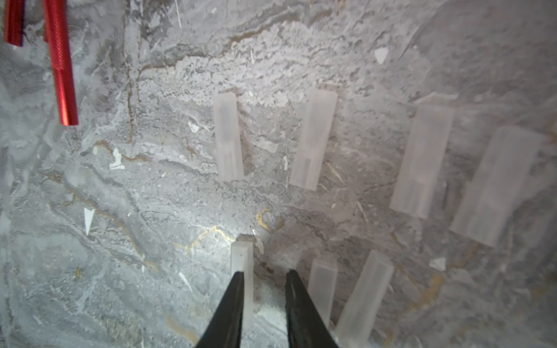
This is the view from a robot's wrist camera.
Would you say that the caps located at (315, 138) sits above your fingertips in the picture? yes
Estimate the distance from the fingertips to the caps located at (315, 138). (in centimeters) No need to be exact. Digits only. 7
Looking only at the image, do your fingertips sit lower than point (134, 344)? no
